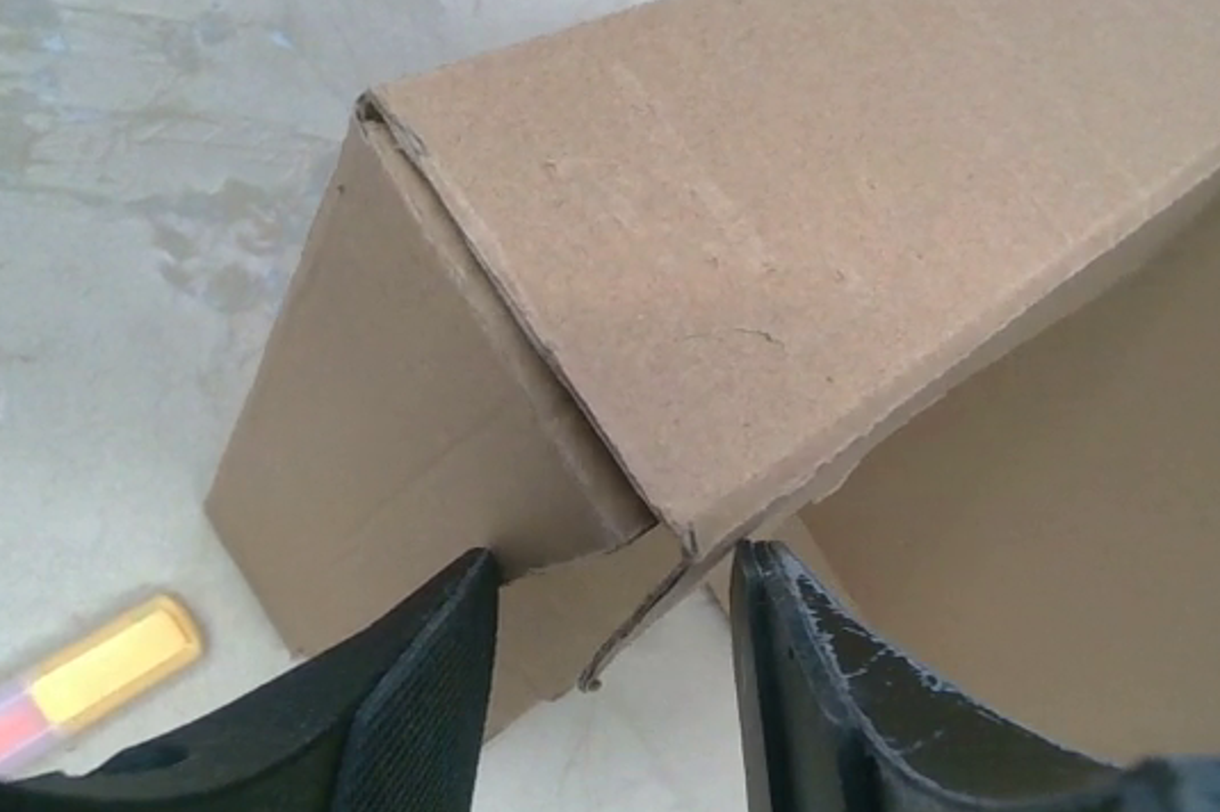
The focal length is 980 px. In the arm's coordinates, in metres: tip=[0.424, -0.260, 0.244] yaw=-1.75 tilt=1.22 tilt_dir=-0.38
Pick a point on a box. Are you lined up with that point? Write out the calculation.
Box: pixel (890, 252)
Where the gripper would land, going straight down: (628, 557)
Error right in the image ≈ 0.027 m
Error up in the image ≈ 0.043 m
Image right, in the arm's axes = (cos(yaw), sin(yaw)) = (cos(-1.75), sin(-1.75)) = (-0.178, -0.984)
Image up, in the arm's axes = (-sin(yaw), cos(yaw)) = (0.984, -0.178)
Move = error right · image right + error up · image up = 0.027 · (-0.178, -0.984) + 0.043 · (0.984, -0.178) = (0.038, -0.034) m
Target = tip + move = (0.424, -0.260) + (0.038, -0.034) = (0.462, -0.294) m
Distance to move = √(0.038² + (-0.034)²) = 0.051 m
Lined up (within 0.02 m)? 0.051 ≥ 0.02, so no
